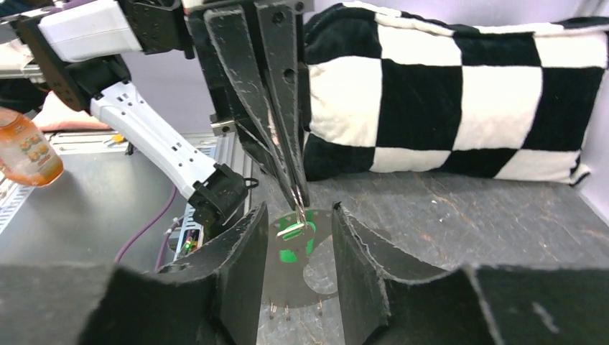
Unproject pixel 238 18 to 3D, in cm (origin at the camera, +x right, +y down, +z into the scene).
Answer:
(-3.6, -8.6, 17.1)

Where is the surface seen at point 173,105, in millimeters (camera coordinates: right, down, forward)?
(-315, -166, 752)

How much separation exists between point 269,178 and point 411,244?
1.056 feet

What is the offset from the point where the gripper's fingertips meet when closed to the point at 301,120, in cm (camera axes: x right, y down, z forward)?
(0.1, -5.8, 9.3)

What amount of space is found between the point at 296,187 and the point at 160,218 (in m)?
0.506

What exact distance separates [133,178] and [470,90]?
70.4 cm

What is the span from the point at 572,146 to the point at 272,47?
0.714 meters

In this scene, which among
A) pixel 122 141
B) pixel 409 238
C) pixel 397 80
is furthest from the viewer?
pixel 122 141

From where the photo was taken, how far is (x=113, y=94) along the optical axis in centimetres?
44.2

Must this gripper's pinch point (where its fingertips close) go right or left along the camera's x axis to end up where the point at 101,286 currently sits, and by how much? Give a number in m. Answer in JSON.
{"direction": "left", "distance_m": 0.019}

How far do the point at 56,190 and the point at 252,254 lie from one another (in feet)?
2.492

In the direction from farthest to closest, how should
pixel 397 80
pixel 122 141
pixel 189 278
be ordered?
pixel 122 141 → pixel 397 80 → pixel 189 278

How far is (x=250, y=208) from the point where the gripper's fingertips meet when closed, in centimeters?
49.6

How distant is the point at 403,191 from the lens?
2.182 ft

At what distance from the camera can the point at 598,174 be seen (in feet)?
2.115

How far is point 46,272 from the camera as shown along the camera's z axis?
0.110 feet

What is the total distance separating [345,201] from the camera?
0.645 m

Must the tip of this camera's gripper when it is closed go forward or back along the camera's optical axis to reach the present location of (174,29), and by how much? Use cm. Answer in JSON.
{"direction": "forward", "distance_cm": 11.9}

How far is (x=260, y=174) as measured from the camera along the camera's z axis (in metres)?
0.703

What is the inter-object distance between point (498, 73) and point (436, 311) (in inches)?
24.94

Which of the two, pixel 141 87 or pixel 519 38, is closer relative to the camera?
pixel 519 38

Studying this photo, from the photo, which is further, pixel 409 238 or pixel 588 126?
pixel 588 126

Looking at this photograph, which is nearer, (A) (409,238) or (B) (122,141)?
(A) (409,238)

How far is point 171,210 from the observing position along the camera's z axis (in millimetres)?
622

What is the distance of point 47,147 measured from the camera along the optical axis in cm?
63.8

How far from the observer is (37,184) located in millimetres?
649

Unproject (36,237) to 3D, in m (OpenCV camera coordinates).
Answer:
(-0.497, 0.119, 0.575)
